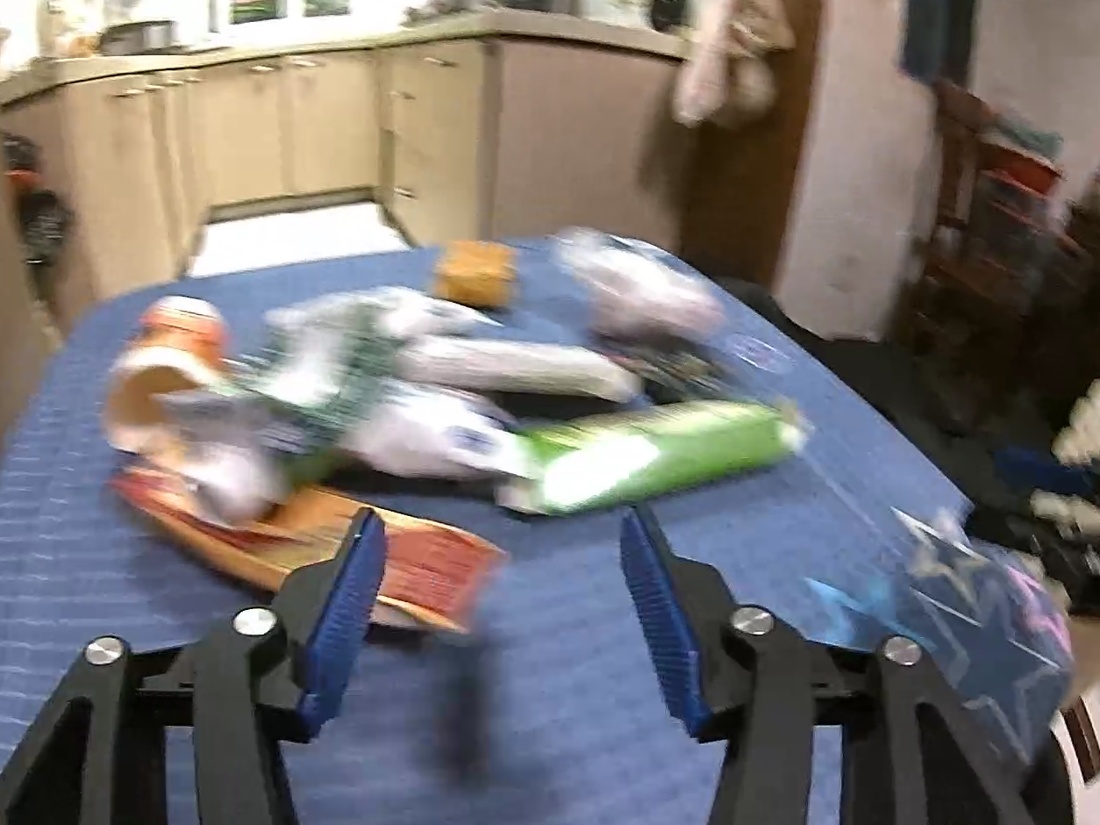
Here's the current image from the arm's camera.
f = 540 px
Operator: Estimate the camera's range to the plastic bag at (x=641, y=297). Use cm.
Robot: 33.9 centimeters from the camera.
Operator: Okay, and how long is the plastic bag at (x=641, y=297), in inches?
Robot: I'd guess 4.1 inches.
